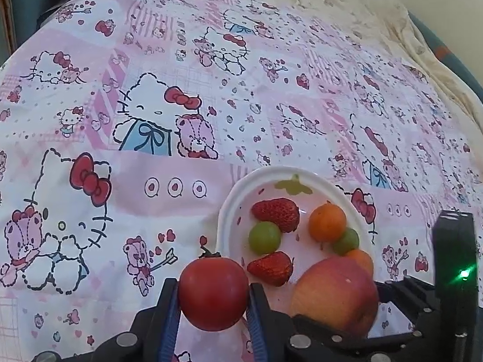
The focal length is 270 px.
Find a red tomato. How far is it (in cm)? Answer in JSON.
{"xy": [212, 299], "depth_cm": 10.4}
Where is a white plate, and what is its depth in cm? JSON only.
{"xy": [232, 202], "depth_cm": 25.7}
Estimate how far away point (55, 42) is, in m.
0.236
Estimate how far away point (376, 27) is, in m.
0.798
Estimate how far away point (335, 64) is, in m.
0.457
